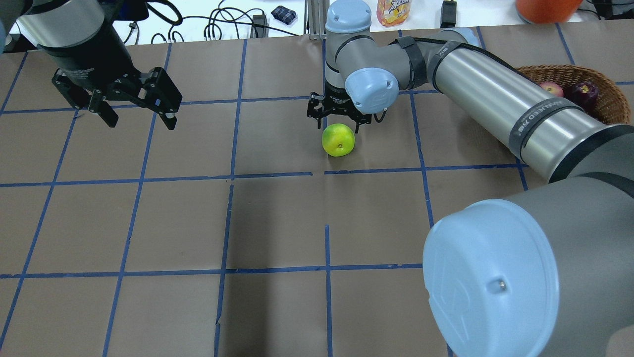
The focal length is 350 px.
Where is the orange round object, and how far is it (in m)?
(540, 11), 1.097 m
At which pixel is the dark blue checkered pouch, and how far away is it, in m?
(285, 16), 1.207 m
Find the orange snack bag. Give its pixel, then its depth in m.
(390, 13), 1.142 m
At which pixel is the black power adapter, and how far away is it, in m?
(448, 7), 1.177 m
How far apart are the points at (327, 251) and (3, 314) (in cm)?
74.3
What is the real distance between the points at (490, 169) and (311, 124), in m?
0.47
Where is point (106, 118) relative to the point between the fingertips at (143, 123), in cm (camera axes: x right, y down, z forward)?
-4.4, -0.3, -1.9
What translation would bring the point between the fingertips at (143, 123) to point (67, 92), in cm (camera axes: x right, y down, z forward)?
-6.5, -2.9, -6.9
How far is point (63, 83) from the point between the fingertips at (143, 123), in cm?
10.9
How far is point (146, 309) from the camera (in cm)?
76.9
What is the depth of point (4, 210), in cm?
89.4
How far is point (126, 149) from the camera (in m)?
0.95
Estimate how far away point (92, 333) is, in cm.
75.1
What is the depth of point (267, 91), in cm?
99.8
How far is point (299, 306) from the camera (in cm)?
75.4
